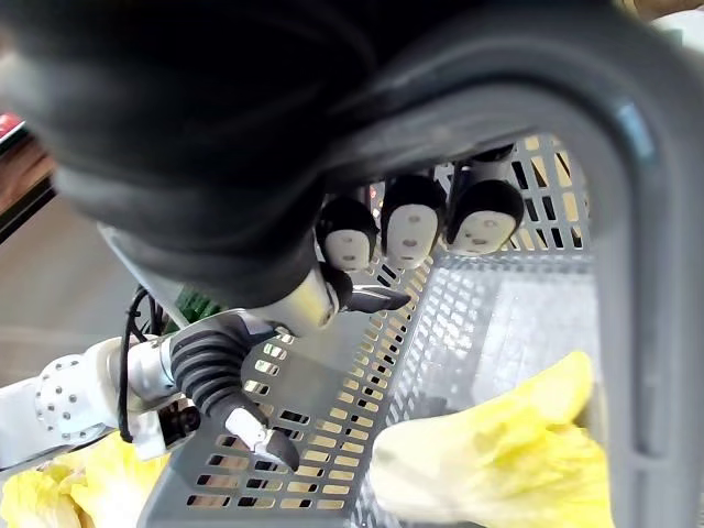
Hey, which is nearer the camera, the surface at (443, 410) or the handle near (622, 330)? The handle near (622, 330)
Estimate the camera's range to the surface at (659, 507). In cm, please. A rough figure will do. 5 cm
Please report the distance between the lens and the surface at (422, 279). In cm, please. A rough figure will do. 37 cm
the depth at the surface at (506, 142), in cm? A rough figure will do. 6 cm
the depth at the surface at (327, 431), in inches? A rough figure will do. 12 in
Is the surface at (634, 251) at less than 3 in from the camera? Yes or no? Yes
